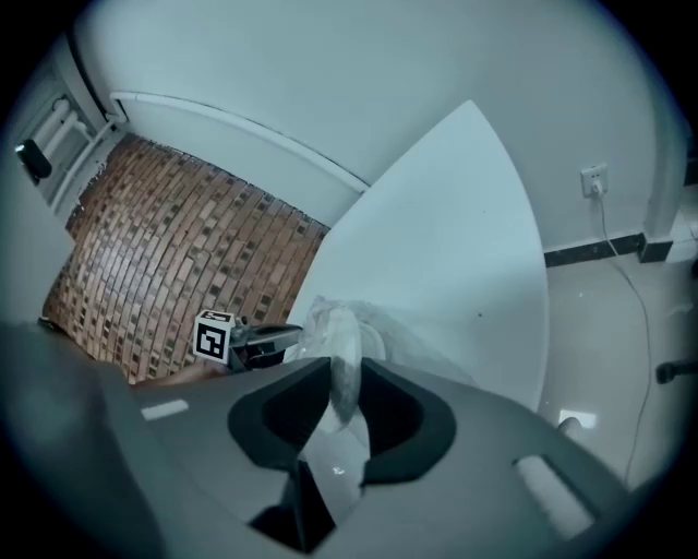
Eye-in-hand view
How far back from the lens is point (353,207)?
approx. 548 mm
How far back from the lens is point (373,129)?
approx. 361 mm
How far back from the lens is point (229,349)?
approx. 220 mm
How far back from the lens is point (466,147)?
approx. 143 mm
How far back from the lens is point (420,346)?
approx. 120 mm
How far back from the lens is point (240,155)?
approx. 574 mm
